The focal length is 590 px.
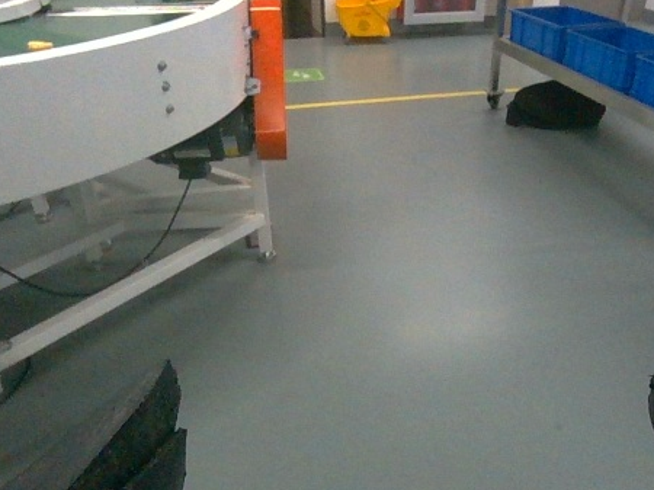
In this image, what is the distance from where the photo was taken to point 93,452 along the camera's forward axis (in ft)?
0.262

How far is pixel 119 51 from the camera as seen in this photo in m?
1.106

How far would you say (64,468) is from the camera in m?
0.076

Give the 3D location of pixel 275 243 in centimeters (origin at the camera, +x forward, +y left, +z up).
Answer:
(207.7, 17.7, 0.5)

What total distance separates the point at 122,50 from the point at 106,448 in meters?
1.157

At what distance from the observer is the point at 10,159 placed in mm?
1040

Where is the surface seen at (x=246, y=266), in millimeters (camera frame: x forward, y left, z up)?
(1954, 260, -71)

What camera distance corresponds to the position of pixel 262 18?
1.541 metres

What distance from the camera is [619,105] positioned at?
2.157 meters

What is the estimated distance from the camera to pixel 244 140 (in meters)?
1.585

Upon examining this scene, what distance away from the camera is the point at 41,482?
0.072m

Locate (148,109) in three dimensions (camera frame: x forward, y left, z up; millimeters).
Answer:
(1186, 350, 268)

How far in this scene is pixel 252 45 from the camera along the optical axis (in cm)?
156.0
